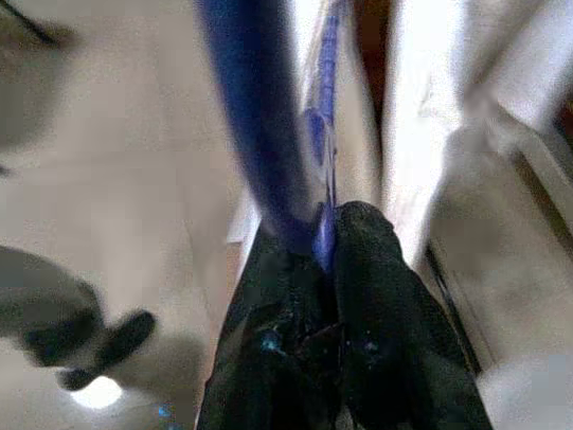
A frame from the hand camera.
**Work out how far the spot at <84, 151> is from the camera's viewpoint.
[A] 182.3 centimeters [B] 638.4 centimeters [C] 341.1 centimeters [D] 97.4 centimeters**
D

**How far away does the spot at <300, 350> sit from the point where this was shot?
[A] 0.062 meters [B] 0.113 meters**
A

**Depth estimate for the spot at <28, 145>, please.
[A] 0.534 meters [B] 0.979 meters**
B

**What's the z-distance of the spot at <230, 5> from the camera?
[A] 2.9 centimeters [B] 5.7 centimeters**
B

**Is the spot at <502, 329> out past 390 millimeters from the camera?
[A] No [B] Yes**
B

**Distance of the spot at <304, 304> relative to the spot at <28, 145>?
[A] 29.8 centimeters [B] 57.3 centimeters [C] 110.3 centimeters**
C

